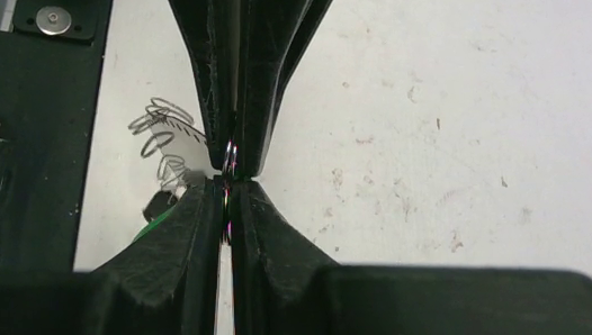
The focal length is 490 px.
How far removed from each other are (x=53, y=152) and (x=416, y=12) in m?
0.424

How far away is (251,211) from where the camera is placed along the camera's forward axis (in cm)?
11.3

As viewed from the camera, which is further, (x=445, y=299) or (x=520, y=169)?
(x=520, y=169)

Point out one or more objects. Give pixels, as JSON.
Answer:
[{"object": "keyring", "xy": [229, 157]}]

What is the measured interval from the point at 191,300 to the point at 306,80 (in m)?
0.425

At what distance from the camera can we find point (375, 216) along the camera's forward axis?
47.6 cm

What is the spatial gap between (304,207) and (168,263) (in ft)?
1.218

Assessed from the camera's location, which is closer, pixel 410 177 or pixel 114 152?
pixel 114 152

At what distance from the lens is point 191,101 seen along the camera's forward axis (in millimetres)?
438

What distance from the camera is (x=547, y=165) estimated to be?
0.579 metres

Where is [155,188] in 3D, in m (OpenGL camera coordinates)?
(-0.118, -0.018, -0.404)

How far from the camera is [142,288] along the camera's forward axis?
69 mm

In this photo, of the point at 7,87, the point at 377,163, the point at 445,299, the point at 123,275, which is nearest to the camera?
the point at 445,299

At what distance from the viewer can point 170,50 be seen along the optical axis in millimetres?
443

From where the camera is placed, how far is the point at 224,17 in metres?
0.110

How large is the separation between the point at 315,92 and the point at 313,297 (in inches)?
17.99

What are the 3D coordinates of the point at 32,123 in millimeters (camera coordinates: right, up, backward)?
(-216, 36, -375)

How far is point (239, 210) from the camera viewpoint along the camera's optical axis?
118 mm
